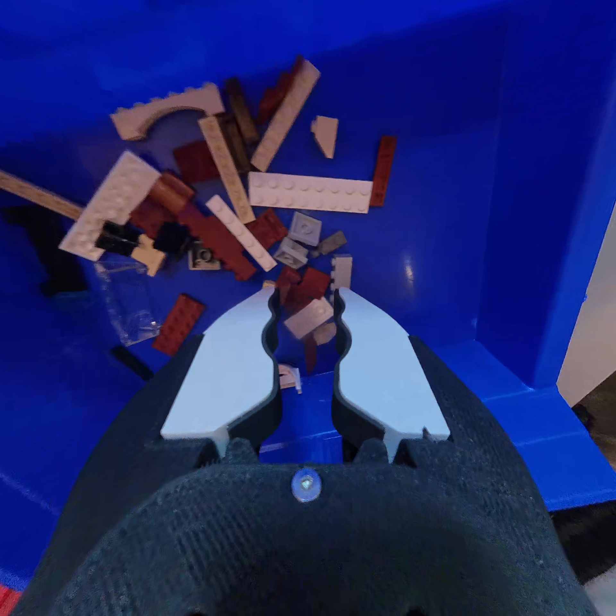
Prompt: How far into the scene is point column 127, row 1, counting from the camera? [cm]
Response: ~6.7 cm.

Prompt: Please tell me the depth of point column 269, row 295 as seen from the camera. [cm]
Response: ~11.6 cm.

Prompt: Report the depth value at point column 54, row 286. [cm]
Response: ~14.9 cm.

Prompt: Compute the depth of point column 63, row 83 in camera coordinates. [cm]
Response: ~9.1 cm.

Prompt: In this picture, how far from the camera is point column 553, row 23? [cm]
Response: ~9.8 cm.

